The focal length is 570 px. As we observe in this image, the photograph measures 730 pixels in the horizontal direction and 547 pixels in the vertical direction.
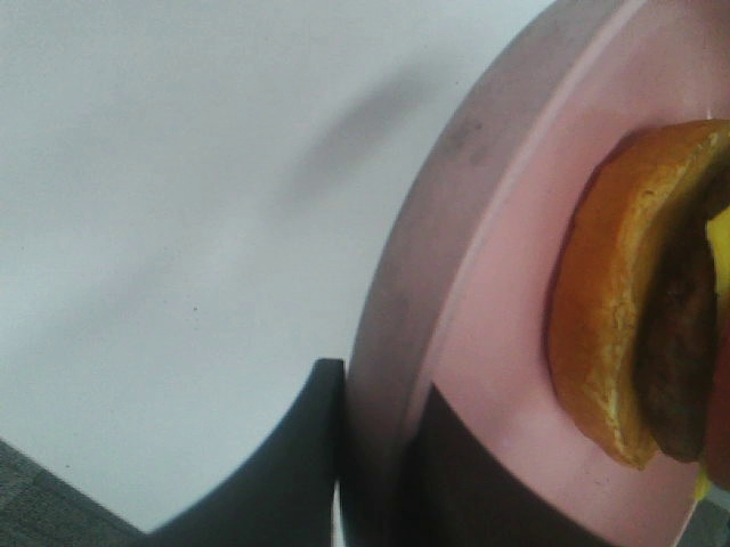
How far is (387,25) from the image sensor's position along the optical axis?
25.3 centimetres

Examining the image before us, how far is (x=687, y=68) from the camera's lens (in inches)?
5.51

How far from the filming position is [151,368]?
0.225m

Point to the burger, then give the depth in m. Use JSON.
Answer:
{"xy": [610, 309], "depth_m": 0.131}

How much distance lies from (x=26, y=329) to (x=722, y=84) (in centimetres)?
22.4

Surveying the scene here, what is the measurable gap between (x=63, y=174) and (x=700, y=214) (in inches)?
7.42

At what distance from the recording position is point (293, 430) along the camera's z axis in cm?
8.7

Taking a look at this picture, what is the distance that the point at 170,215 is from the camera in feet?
0.708

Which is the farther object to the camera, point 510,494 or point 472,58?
point 472,58

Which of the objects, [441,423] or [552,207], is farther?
[552,207]

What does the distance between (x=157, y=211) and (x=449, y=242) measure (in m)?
0.162

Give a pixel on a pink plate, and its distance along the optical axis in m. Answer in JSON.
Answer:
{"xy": [503, 262], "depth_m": 0.131}

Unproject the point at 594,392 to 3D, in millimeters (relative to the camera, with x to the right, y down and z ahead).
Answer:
(54, 33, 136)

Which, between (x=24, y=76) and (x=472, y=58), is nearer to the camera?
(x=24, y=76)

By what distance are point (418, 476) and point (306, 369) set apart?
0.191 m

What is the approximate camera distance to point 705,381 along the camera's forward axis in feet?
0.403

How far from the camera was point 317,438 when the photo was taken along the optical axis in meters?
0.085

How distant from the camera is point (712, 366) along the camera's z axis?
122mm

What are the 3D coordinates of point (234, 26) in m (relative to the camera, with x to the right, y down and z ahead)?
(-0.049, -0.085, 0.214)
